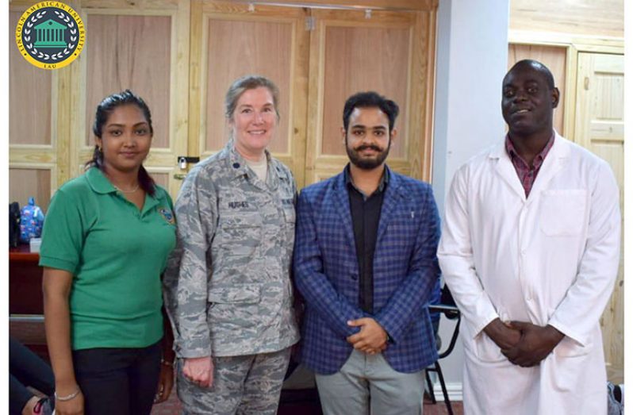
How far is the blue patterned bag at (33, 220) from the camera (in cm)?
347.3
